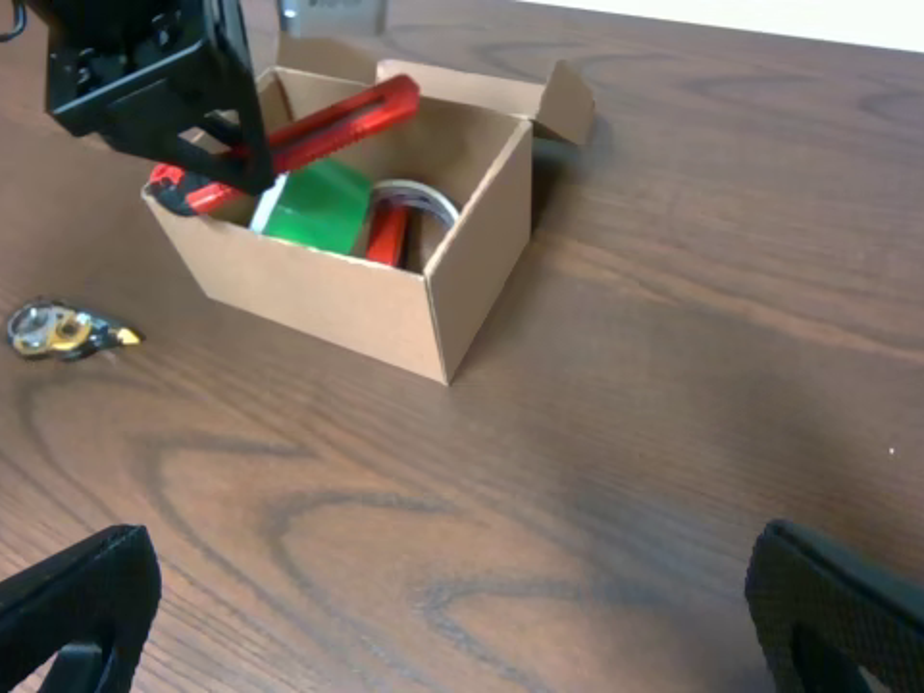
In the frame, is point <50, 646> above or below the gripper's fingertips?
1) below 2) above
1)
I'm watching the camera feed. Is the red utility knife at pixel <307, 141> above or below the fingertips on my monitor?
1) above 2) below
1)
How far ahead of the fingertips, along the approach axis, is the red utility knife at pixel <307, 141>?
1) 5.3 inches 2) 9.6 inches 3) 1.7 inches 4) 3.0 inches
2)
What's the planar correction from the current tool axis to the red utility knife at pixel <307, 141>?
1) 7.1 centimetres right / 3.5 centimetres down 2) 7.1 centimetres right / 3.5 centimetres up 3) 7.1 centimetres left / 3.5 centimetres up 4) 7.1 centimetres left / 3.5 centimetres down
3)
